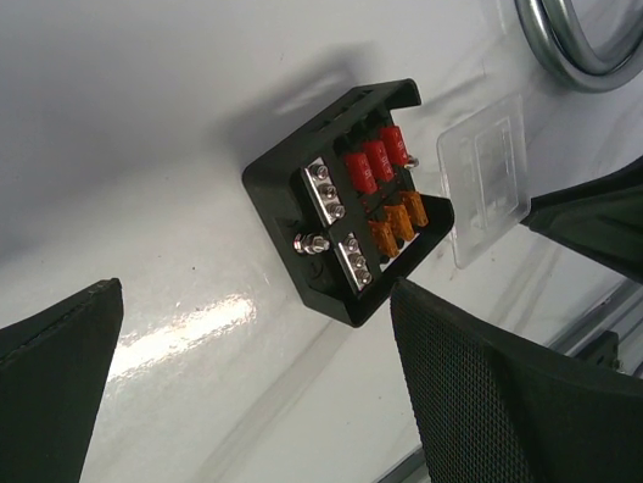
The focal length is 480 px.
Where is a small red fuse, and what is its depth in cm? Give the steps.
Location: (357, 164)
Opposite edges: (353, 152), (367, 192)
Span in the image = √((367 − 353)² + (192 − 152)²) = 42 px
Real span ≈ 1.9 cm
Distance = focal length × real span ÷ span in the image = 480 × 1.9 ÷ 42 = 21.7 cm
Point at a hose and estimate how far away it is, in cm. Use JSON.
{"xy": [560, 45], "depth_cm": 32.8}
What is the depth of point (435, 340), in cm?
10.7
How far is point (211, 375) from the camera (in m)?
0.219
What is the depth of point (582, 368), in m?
0.075
